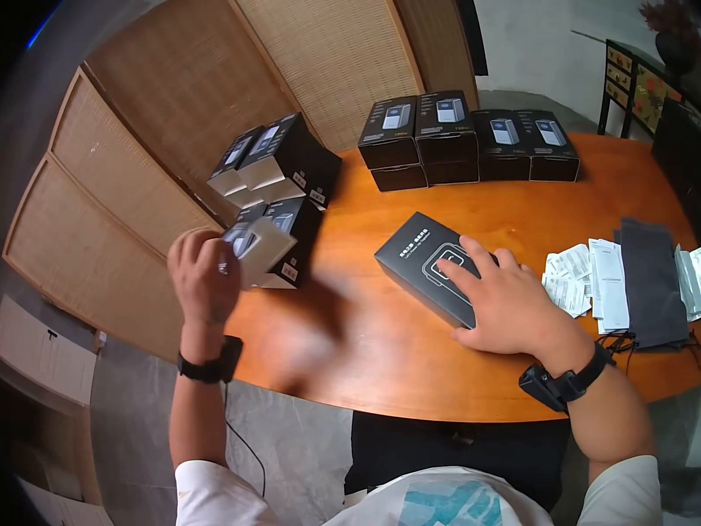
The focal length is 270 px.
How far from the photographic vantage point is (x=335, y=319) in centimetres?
43.7

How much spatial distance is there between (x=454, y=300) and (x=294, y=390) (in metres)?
0.290

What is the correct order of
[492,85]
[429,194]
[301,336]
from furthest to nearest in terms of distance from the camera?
1. [492,85]
2. [429,194]
3. [301,336]

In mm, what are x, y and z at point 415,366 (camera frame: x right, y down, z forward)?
(89, 145, 348)

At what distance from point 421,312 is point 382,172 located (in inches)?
10.82

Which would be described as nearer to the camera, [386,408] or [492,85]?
[386,408]

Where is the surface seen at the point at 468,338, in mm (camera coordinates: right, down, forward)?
(135, 87, 280)

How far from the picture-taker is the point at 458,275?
0.305m

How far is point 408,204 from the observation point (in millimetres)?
498

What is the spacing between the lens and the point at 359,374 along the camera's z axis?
1.237 feet

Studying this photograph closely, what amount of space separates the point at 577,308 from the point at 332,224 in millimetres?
467

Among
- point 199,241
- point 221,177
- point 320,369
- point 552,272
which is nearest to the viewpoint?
point 199,241

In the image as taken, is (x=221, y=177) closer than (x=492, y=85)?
Yes

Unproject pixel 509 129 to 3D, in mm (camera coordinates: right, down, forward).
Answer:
(310, -274, 420)

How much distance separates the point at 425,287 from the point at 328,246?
23.6cm

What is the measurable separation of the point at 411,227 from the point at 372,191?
19.9cm

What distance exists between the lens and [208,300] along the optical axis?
0.931ft

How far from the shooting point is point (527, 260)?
346 mm

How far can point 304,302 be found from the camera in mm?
477

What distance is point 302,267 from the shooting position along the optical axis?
51.7 centimetres

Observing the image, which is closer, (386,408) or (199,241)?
(199,241)

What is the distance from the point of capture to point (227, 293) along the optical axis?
1.009ft

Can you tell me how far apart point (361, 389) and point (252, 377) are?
211 mm
